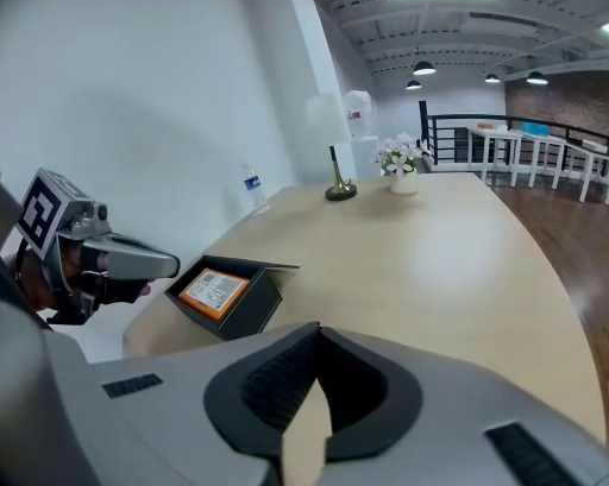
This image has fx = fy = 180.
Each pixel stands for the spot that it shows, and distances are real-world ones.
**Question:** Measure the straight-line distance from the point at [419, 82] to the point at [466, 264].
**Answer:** 249 inches.

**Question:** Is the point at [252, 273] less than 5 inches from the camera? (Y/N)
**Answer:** N.

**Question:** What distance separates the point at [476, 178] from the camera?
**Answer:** 21 inches.

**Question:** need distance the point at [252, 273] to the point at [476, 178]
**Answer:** 35 inches.

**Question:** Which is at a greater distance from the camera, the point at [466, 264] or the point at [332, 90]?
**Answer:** The point at [332, 90].

